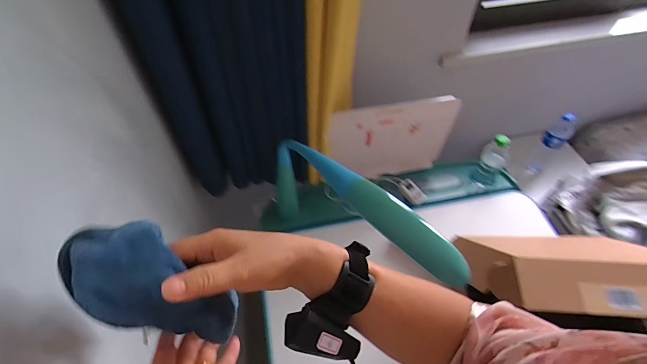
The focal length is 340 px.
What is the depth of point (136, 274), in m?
0.252
